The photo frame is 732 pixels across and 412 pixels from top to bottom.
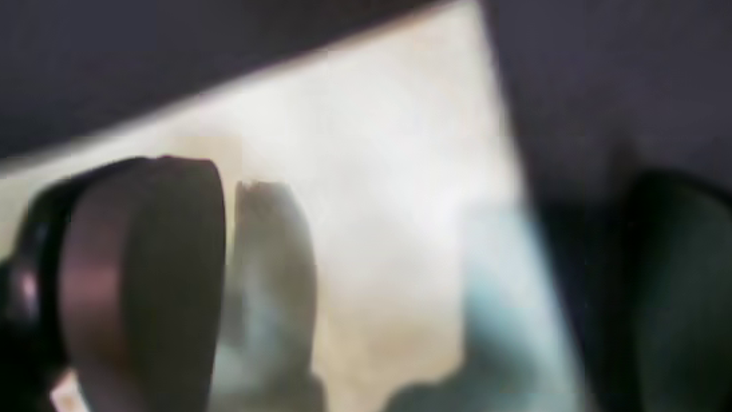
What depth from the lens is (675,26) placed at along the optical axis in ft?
0.39

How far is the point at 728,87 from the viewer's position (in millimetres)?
116

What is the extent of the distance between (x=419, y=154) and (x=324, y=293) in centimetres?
3.2

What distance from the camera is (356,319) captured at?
0.14 m

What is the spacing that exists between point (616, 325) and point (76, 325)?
0.09 m

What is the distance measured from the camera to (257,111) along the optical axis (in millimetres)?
137

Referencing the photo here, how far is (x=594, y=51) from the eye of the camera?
121 mm

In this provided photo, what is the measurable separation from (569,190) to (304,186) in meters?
0.05

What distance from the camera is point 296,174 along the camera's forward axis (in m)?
0.14

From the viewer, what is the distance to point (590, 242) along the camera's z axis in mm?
124

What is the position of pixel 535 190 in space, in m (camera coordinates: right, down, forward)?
(0.029, -0.002, 0.125)

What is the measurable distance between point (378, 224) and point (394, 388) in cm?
3.1

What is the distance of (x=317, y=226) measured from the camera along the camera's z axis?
0.447 feet

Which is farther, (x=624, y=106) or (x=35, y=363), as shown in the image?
(x=624, y=106)

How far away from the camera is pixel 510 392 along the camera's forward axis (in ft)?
0.43

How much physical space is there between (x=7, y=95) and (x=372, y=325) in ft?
0.28

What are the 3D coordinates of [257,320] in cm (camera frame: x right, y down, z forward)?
(-2.1, 2.2, 14.2)

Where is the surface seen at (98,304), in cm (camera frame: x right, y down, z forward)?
(-2.6, 1.0, 7.4)
